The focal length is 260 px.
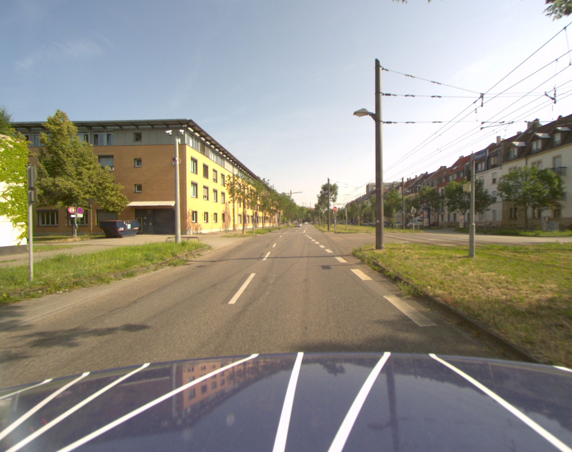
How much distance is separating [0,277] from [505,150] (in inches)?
2428

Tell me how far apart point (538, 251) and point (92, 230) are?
4176 cm

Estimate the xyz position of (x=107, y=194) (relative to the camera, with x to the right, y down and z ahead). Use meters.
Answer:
(-18.16, -3.25, 27.31)

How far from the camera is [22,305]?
19.2 feet

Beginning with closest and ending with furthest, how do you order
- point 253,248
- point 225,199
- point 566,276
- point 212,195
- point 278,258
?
point 566,276, point 278,258, point 253,248, point 212,195, point 225,199

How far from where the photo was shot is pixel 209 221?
38714mm

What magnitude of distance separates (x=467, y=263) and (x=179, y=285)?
363 inches

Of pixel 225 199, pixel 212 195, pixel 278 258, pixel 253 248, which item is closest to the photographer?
pixel 278 258

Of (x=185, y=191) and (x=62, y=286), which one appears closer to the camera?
(x=62, y=286)

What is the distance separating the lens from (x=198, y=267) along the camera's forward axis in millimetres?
11029

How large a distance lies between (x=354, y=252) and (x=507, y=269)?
705 centimetres

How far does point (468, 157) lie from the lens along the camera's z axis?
63586 mm

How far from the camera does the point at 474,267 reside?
781cm

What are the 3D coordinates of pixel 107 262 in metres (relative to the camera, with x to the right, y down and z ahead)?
(-6.54, 1.33, 9.86)

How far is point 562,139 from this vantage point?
33590mm

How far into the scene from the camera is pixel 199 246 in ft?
54.2

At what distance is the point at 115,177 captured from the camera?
32739 mm

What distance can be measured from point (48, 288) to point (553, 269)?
546 inches

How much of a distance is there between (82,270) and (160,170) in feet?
87.1

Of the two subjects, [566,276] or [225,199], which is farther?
[225,199]

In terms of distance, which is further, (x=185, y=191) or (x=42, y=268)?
(x=185, y=191)

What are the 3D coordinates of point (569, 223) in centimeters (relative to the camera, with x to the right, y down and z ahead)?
(3860, -26, 3259)

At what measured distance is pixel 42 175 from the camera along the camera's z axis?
24874mm
